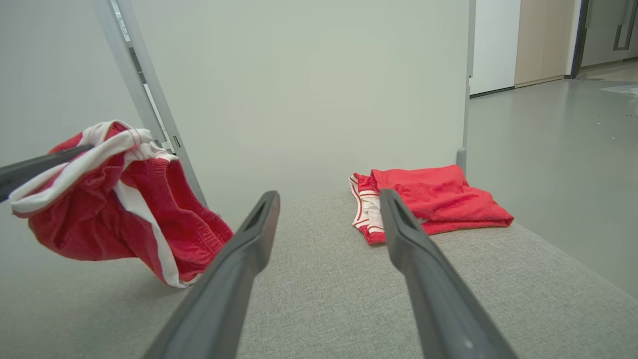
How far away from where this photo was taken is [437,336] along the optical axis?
58mm

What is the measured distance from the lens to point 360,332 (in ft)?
0.778

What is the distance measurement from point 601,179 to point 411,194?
1293 mm

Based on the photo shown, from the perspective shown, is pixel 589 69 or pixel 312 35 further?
pixel 589 69

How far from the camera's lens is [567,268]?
0.875 ft

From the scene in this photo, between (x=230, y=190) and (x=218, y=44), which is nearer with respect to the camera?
(x=218, y=44)

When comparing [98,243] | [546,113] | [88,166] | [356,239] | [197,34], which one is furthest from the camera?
[546,113]

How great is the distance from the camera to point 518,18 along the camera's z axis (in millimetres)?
2634

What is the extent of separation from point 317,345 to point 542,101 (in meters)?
3.128

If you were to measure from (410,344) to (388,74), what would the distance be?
0.759m

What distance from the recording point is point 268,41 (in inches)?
26.74

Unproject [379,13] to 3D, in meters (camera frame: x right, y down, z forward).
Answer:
(0.179, -0.488, 0.719)

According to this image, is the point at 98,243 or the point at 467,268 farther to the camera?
the point at 467,268

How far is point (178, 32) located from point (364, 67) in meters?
0.520

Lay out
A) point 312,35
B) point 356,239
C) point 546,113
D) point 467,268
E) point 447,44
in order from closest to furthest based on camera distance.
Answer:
point 467,268 < point 356,239 < point 312,35 < point 447,44 < point 546,113

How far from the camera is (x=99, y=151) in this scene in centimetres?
20.8

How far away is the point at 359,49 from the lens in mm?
742

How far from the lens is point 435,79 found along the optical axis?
0.831 m

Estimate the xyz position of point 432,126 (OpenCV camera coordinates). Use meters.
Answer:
(0.408, -0.192, 0.892)

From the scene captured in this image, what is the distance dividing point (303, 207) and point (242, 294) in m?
0.406

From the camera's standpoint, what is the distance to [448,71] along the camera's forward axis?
0.833 m

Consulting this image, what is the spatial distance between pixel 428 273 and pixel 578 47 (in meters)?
4.595

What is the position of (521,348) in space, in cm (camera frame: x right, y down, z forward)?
(17.2, 14.3, 20.3)
